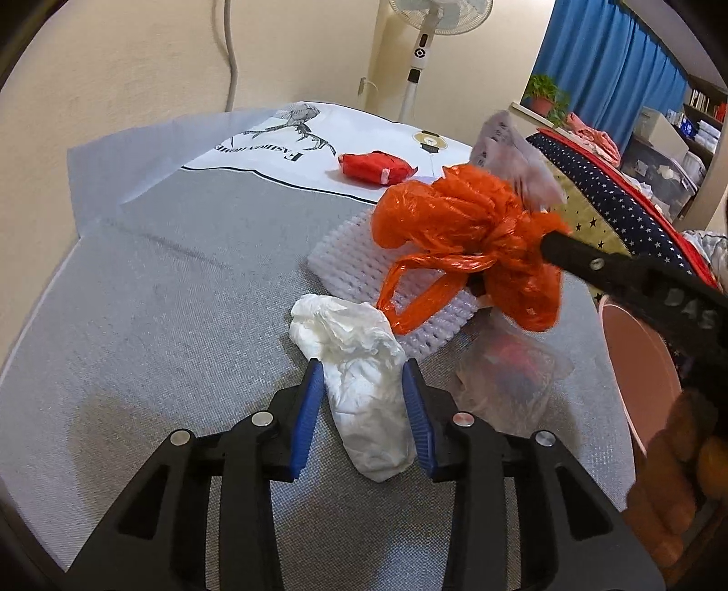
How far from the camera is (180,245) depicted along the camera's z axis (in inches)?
6.43

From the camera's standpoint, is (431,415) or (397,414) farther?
(397,414)

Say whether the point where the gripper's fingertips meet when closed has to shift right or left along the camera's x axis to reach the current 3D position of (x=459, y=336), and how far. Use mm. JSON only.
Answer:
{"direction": "right", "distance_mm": 59}

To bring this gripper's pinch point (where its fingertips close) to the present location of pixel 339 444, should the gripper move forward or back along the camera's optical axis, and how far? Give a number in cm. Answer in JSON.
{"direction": "back", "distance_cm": 1.9}

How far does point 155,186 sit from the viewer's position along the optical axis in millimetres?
205

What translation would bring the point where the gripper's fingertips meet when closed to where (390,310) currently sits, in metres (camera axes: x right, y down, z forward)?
(0.013, -0.028, 0.010)

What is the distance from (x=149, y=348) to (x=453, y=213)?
17.0 centimetres

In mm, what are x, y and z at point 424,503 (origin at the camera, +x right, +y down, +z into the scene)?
(27, 92, 98)

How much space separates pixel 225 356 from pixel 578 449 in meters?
0.219

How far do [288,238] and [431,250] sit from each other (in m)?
0.106

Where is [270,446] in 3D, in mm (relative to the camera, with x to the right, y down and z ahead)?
(-27, 43, 69)

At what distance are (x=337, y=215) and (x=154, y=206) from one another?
0.165 meters

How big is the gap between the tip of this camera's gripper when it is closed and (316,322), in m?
0.033

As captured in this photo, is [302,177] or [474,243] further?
[302,177]

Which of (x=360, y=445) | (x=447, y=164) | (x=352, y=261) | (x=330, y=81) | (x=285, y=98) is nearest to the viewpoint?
(x=360, y=445)

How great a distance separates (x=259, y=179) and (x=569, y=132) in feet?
5.973

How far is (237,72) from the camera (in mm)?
246

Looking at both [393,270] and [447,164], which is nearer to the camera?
[393,270]

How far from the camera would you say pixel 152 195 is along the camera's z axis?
0.637 ft

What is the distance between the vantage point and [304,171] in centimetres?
26.7

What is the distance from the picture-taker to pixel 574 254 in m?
0.103

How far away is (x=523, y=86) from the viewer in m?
0.969

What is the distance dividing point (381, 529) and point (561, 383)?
15.1 cm

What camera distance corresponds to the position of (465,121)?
1206 millimetres

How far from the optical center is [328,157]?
1.005 ft

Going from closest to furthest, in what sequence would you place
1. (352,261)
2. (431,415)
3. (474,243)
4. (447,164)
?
(431,415) → (474,243) → (352,261) → (447,164)

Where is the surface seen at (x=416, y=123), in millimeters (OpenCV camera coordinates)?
(278, -915, 1263)
